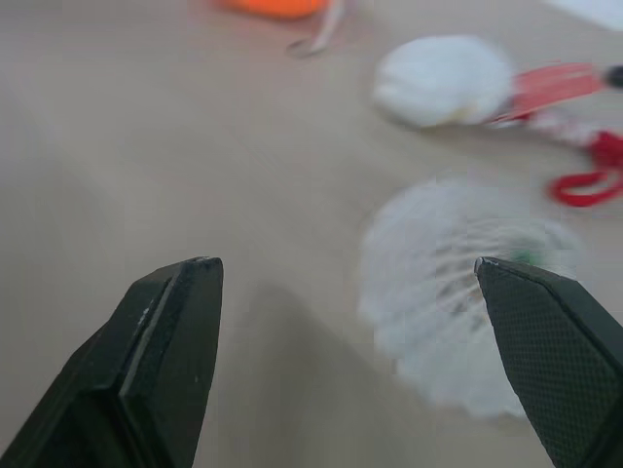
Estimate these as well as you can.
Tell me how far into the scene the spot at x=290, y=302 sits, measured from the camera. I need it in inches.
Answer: 5.0
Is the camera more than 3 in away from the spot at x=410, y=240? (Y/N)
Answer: Y
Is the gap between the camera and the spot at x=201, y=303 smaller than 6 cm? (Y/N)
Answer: N
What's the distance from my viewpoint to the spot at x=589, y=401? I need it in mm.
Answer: 61
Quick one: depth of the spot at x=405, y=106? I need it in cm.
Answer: 20.3
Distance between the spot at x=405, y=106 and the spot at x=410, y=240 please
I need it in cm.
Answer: 8.6
